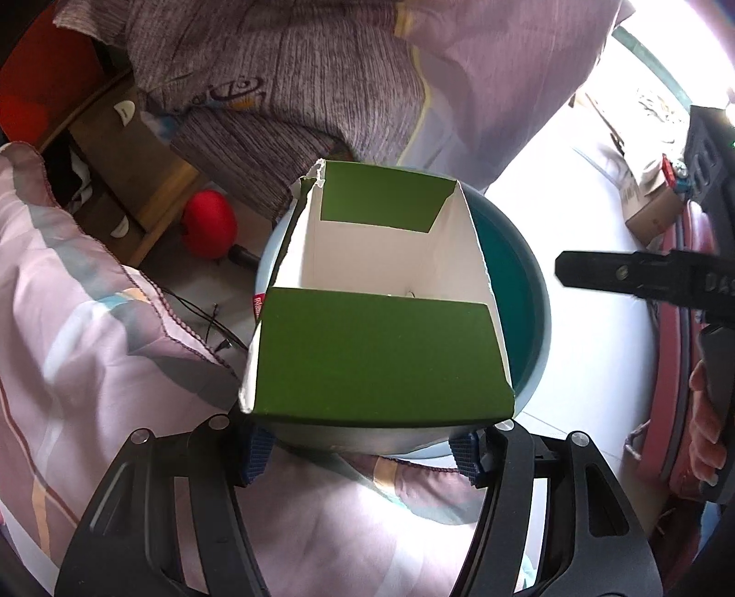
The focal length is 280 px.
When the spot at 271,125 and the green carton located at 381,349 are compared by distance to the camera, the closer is the green carton located at 381,349.
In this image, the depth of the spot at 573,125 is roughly 121 cm.
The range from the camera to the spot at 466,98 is 33 cm.
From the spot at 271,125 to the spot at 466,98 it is 30 cm.
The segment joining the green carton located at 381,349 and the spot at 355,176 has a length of 8 cm.
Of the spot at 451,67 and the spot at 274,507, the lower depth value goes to the spot at 274,507.
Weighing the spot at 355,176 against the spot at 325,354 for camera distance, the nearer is the spot at 325,354.
